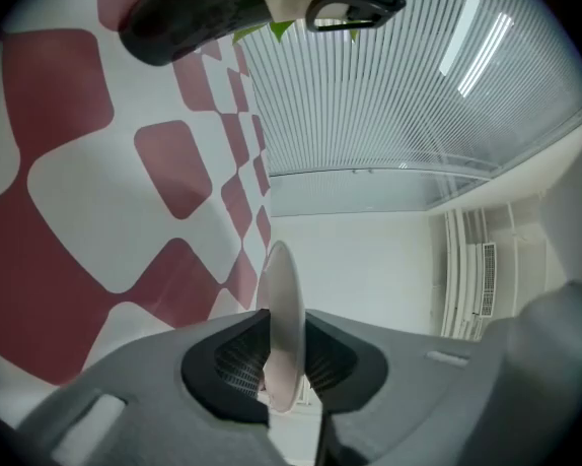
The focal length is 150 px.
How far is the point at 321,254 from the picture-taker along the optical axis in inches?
81.84

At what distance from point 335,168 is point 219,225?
88.2 centimetres

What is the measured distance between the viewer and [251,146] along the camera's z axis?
0.272 m

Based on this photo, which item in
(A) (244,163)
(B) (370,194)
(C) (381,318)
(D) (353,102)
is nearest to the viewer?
(A) (244,163)

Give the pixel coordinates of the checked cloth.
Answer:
[75,202]

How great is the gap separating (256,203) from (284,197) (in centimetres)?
110.1

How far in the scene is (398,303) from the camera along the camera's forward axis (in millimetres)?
1839

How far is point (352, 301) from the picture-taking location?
1.960m

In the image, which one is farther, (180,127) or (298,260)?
(298,260)

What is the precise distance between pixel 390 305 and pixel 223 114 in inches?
101.06

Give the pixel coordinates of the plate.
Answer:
(282, 318)

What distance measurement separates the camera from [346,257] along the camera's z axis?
2.015 meters

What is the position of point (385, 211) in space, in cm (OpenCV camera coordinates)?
(124.8, -28.5, 183.7)

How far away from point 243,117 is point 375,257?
2.190 metres

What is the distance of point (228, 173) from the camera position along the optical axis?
0.194 m

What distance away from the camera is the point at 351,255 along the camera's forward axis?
6.575ft

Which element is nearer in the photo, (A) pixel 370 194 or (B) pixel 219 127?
(B) pixel 219 127

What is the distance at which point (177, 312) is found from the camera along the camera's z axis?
10.0cm

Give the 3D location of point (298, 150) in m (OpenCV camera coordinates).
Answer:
(0.040, -0.416, 0.722)
